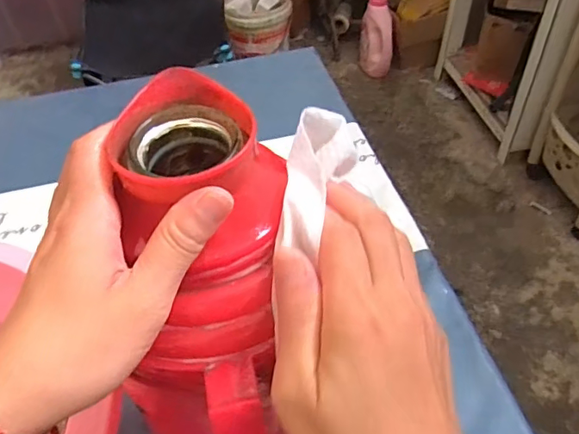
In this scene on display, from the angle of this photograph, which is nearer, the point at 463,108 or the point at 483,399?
the point at 483,399

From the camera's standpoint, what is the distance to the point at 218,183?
225 millimetres

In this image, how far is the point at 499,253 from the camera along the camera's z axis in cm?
133.9

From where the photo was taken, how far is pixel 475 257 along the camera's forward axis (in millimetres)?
1359

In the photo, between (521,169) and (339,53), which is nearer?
(521,169)

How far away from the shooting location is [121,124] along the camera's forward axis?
0.806ft

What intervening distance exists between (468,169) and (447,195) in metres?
0.113

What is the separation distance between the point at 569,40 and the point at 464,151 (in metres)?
0.434

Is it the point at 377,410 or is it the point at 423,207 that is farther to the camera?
the point at 423,207

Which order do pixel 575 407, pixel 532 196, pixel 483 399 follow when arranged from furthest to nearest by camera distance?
1. pixel 532 196
2. pixel 575 407
3. pixel 483 399

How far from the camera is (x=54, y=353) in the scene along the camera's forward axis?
0.626ft

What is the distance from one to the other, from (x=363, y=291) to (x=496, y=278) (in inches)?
47.46

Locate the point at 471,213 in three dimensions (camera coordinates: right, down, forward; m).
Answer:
(0.494, -0.011, 1.430)

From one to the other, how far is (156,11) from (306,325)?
1.600 metres

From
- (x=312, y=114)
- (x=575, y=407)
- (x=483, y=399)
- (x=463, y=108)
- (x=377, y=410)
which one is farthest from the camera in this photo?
(x=463, y=108)

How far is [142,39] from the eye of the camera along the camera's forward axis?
60.80 inches

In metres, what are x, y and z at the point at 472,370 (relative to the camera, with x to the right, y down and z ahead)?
(0.187, 0.158, 0.541)

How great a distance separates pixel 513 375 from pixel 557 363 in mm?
102

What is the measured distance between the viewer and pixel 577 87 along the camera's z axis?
4.448 ft

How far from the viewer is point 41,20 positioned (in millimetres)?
2008

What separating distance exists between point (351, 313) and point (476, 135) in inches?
60.11

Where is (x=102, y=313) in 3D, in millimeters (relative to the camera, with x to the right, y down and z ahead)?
(-72, 37, 199)

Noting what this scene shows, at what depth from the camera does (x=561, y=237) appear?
138.2 centimetres
